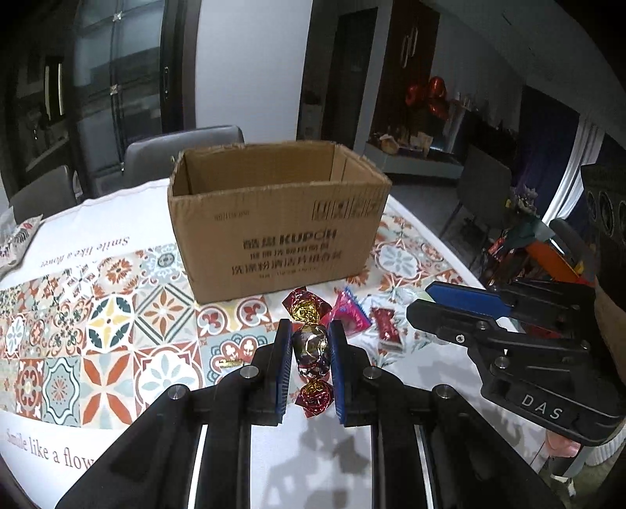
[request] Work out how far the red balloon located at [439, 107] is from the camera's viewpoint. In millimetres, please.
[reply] Around 1861 mm.
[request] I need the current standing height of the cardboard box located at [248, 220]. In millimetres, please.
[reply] Around 150 mm.
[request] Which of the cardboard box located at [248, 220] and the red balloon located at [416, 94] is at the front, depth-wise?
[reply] The cardboard box.
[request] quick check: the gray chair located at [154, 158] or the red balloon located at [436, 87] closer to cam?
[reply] The gray chair.
